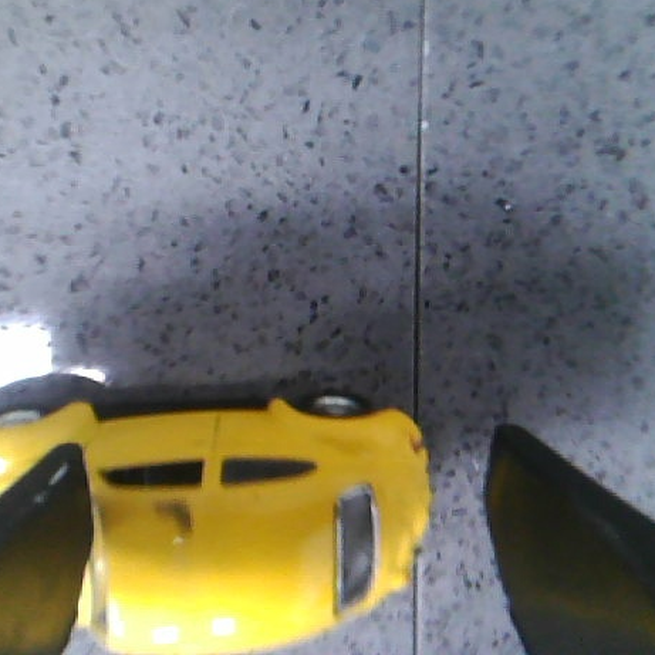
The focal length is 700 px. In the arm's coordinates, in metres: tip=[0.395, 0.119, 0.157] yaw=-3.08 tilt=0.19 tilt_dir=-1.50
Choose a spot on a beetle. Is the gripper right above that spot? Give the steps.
Beetle: pixel (246, 534)
Going straight down, the gripper lands at: (299, 457)
Error right in the picture ≈ -0.009 m
Error up in the picture ≈ -0.007 m
Picture right, in the arm's axes = (cos(yaw), sin(yaw)) = (cos(-3.08), sin(-3.08)) = (-0.998, -0.062)
Picture up, in the arm's axes = (-sin(yaw), cos(yaw)) = (0.062, -0.998)
Move = error right × picture right + error up × picture up = -0.009 × (-0.998, -0.062) + (-0.007) × (0.062, -0.998) = (0.009, 0.008) m
Goal = tip + move = (0.395, 0.119) + (0.009, 0.008) = (0.404, 0.127) m
Distance to move = √(0.009² + 0.008²) = 0.012 m
Lined up (within 0.02 m)? 0.012 < 0.02, so yes
